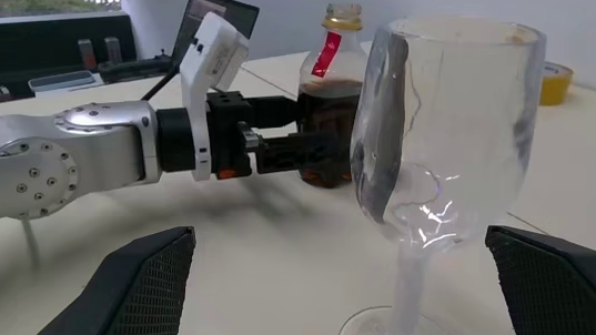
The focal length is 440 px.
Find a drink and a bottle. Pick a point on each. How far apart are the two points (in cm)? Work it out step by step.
Drink: at (327, 103), depth: about 35.1 cm
Bottle: at (332, 71), depth: about 35.1 cm
Gap in the image plane: about 2.6 cm
Depth gap = 35.1 - 35.1 = 0.0 cm
Distance = sqrt(gap in the image plane^2 + depth gap^2) = sqrt(2.6^2 + 0.0^2) = 2.6 cm
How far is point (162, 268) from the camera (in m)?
0.082
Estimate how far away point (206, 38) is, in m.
0.294
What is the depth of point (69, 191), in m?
0.296
